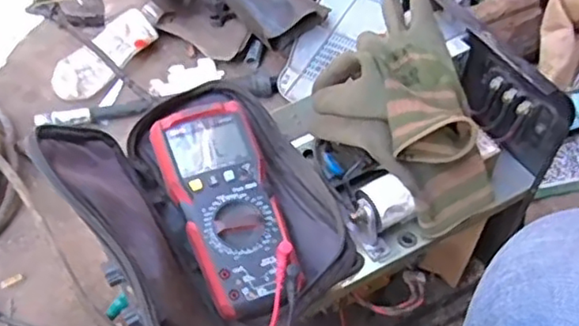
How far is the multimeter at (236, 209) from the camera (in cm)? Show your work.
Opposite edges: (189, 105), (266, 313)
Actual size ≈ 19.1 cm
Size in the image = √((266 − 189)² + (313 − 105)²) = 222 px
Focal length ≈ 630 px
Distance from the camera = focal length × actual size / size in the image = 630 × 19.1 / 222 = 54.2 cm
